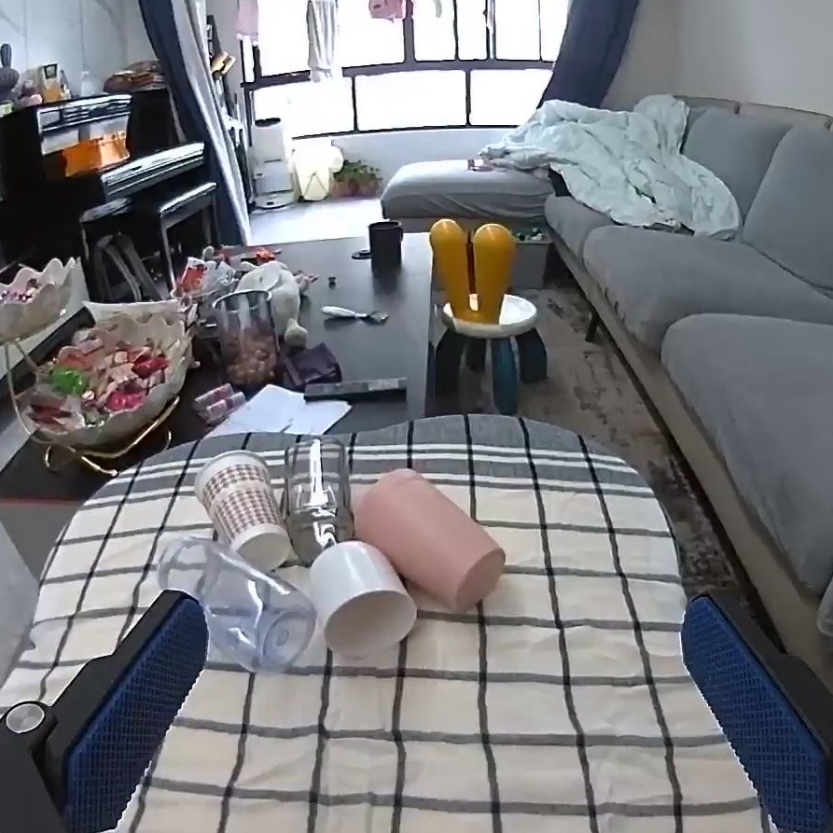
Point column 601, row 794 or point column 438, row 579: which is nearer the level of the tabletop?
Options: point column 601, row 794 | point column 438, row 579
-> point column 601, row 794
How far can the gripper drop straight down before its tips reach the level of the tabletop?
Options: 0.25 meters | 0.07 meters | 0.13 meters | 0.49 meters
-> 0.25 meters
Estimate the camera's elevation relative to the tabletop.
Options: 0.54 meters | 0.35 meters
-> 0.35 meters
